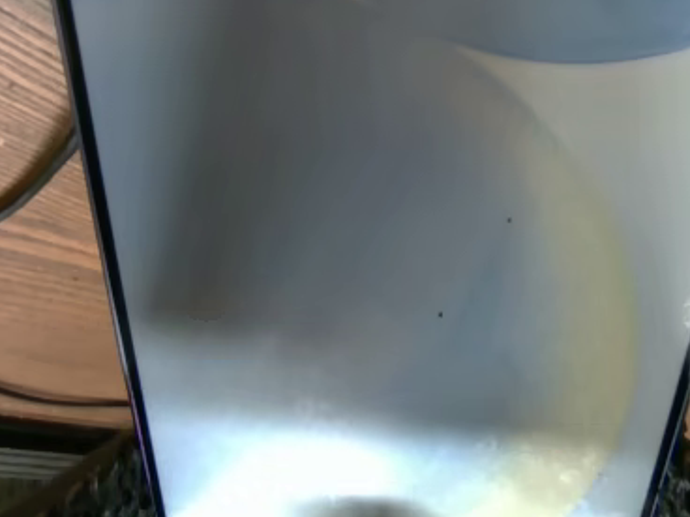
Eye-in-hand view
greater camera distance (pixel (360,295), pixel (6,471)):
pixel (6,471)
greater camera distance (pixel (394,92), pixel (104,349)):
pixel (104,349)
greater camera distance (pixel (45,278), pixel (394,47)):
pixel (45,278)
estimated depth of pixel (30,321):
11.3 inches
straight-line distance pixel (104,349) to pixel (360,295):
10.9 inches
direct distance pixel (394,92)–pixel (45,278):
9.1 inches
true distance pixel (394,47) to pixel (30,321):
10.7 inches
